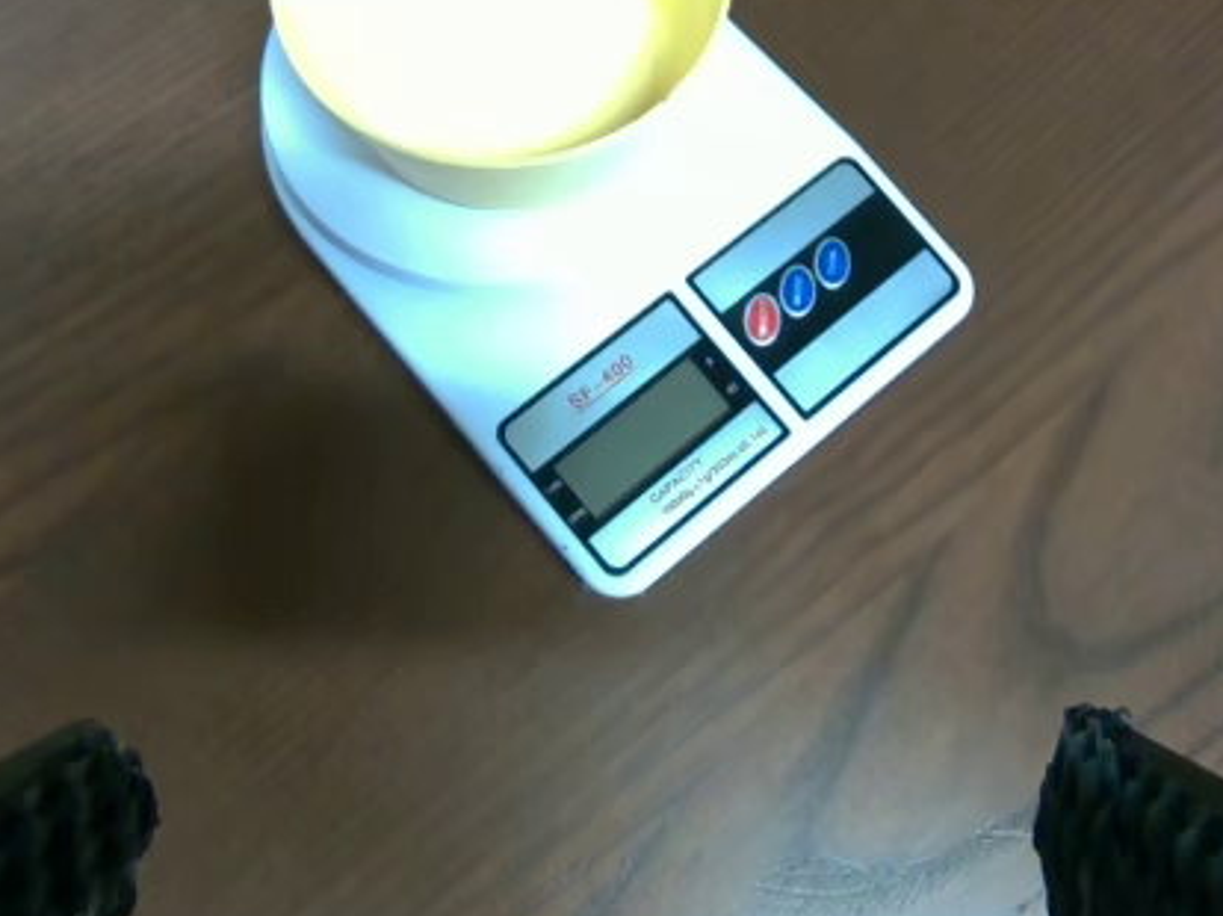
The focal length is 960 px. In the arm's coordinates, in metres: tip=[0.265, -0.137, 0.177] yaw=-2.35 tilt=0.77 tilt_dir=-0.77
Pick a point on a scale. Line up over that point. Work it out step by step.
Scale: at (654, 326)
Going straight down, the gripper lands at: (597, 764)
Error right in the picture ≈ 0.016 m
Error up in the picture ≈ 0.124 m
Picture right, in the arm's axes = (cos(yaw), sin(yaw)) = (cos(-2.35), sin(-2.35)) = (-0.703, -0.711)
Picture up, in the arm's axes = (-sin(yaw), cos(yaw)) = (0.711, -0.703)
Move = error right × picture right + error up × picture up = 0.016 × (-0.703, -0.711) + 0.124 × (0.711, -0.703) = (0.077, -0.099) m
Target = tip + move = (0.265, -0.137) + (0.077, -0.099) = (0.342, -0.236) m
Distance to move = √(0.077² + (-0.099)²) = 0.125 m
Lined up before the move (within 0.02 m)? 0.125 ≥ 0.02, so no
